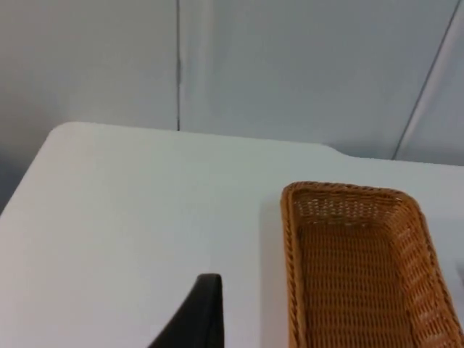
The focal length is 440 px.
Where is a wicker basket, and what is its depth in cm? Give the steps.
Location: (356, 268)
Opposite edges: (286, 264), (438, 264)
Size in the image = 438 - 286 = 152 px
Actual size ≈ 18.2 cm
Depth = focal length * actual size / size in the image = 440 * 18.2 / 152 = 52.7 cm
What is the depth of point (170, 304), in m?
0.533
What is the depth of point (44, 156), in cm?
70.8
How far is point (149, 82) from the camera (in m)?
0.724
